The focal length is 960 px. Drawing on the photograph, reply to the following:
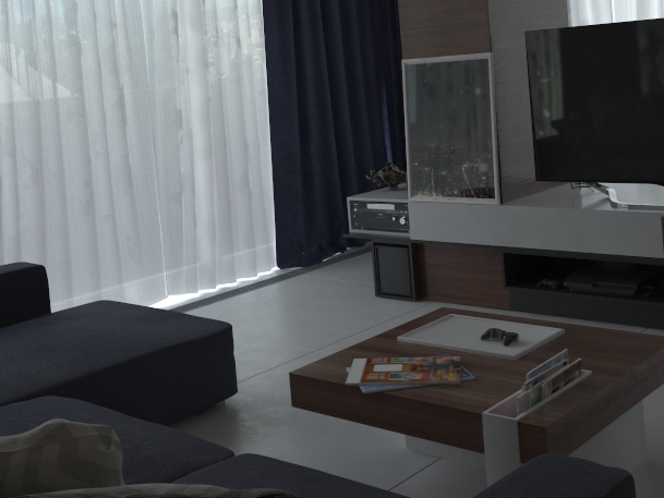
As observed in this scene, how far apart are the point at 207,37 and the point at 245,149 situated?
27.1 inches

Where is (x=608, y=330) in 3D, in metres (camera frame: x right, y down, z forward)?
(0.83, 0.24, 3.05)

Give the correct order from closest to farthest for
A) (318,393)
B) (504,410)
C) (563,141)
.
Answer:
(504,410) < (318,393) < (563,141)

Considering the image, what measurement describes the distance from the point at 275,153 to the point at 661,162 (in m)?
2.36

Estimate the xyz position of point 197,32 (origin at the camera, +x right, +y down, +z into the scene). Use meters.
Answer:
(-0.74, -1.20, 5.23)

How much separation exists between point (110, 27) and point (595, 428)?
323 centimetres

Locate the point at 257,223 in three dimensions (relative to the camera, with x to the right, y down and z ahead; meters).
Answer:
(-0.44, -0.15, 5.75)

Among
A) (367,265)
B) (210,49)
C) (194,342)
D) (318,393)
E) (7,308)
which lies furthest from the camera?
(367,265)

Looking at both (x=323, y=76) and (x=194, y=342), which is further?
(x=323, y=76)

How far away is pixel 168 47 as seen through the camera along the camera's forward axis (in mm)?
5066

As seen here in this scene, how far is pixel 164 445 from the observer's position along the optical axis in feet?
8.13

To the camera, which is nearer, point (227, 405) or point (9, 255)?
point (227, 405)

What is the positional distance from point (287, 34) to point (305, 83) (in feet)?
1.13

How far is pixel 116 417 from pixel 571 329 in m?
1.40

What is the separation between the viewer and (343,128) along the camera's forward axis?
6.20m

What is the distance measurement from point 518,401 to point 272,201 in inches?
140

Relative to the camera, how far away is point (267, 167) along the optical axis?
579cm

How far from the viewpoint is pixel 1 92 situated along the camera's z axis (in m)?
4.36

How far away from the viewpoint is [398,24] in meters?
6.37

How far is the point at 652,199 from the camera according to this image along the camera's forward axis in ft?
14.3

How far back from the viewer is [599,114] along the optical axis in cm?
431

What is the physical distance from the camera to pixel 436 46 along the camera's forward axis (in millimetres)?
4586

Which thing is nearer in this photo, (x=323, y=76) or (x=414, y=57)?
(x=414, y=57)
